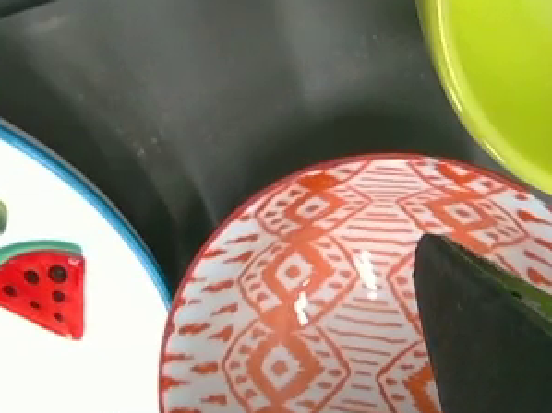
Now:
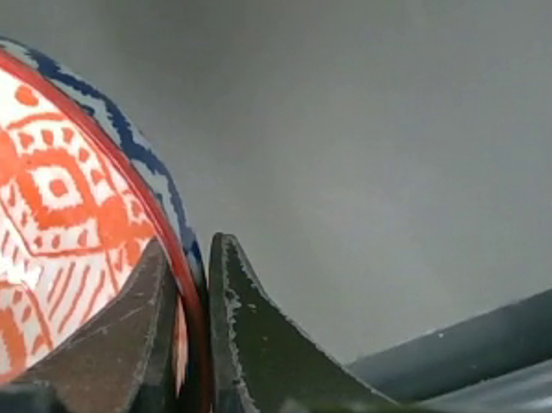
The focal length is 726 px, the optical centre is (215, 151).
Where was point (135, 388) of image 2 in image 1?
on the gripper
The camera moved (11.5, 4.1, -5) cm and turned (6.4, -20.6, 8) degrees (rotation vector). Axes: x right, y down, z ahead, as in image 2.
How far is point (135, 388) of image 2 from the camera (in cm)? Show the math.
In image 1: it moves with the camera, so can't triangulate
Depth by eye ~ 7.4 cm
